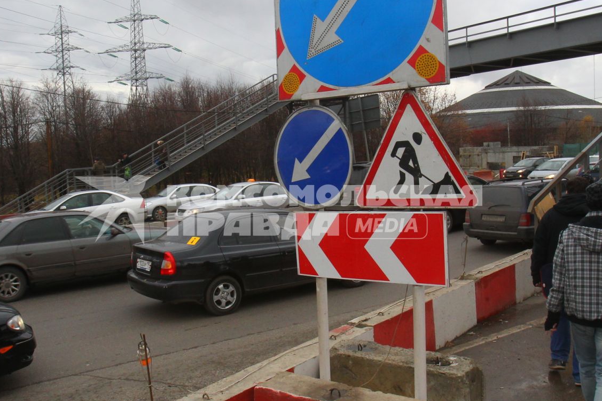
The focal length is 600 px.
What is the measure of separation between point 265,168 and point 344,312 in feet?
128

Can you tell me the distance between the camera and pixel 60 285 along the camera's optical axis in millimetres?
11635

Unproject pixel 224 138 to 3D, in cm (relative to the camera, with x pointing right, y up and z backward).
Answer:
(-402, 323, -3143)

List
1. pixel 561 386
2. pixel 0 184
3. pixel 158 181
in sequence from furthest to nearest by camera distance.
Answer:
1. pixel 0 184
2. pixel 158 181
3. pixel 561 386

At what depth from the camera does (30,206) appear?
31.8 m

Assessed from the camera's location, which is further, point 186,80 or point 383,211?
point 186,80

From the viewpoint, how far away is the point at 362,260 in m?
3.85

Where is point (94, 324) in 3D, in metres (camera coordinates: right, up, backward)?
(-2.98, -1.79, -8.51)

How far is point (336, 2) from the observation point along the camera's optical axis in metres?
3.90

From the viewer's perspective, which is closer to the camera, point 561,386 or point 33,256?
point 561,386

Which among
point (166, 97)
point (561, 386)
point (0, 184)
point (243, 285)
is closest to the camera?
point (561, 386)

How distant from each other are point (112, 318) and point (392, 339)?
5.02 meters

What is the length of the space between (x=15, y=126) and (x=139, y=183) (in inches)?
422

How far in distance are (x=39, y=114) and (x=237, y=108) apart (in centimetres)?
1384

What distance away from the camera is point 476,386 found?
410 centimetres

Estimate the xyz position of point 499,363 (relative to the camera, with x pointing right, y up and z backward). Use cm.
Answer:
(195, -161, -599)

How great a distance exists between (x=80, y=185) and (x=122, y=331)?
26375mm

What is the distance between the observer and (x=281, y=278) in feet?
30.9

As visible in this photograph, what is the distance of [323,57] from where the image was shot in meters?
4.00

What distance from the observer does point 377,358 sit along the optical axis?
4.47 meters

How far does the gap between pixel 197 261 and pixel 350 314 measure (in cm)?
234

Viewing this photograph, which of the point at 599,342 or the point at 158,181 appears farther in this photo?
the point at 158,181

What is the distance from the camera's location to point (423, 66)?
11.9 ft
